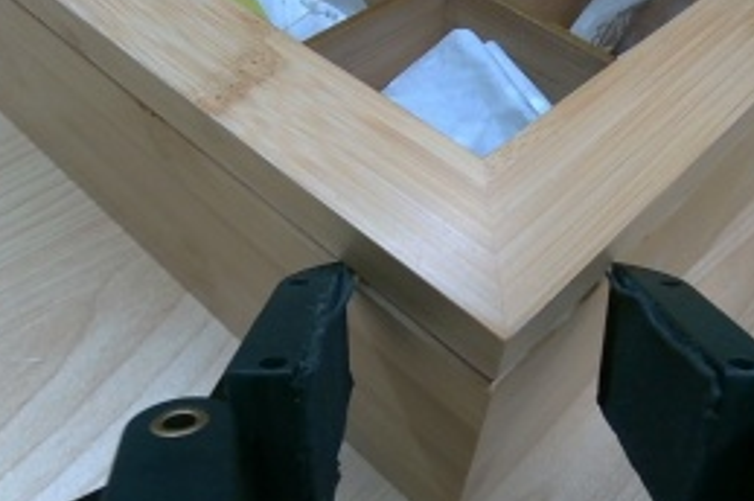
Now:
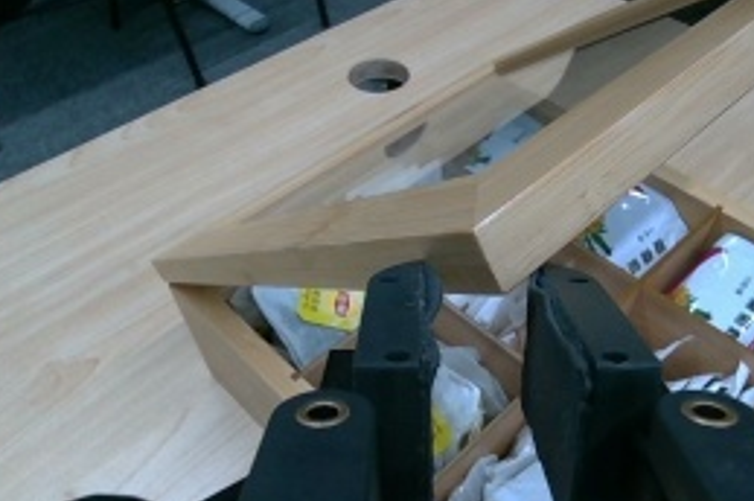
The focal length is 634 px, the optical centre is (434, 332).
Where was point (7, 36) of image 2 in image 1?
out of view
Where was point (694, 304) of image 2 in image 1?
out of view
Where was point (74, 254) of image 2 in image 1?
out of view
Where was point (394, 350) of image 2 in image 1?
on the gripper
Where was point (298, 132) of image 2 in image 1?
out of view
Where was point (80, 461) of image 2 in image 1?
out of view
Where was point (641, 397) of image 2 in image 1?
on the gripper
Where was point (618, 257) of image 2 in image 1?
out of view
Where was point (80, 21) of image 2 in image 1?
out of view
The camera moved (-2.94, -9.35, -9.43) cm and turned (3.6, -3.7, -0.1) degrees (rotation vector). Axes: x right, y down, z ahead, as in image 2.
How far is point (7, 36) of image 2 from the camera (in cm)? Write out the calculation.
Match in image 1: out of view, so can't triangulate
Depth ~ 178.0 cm
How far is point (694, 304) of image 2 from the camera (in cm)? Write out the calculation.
Match in image 1: out of view, so can't triangulate
Depth ~ 29.7 cm
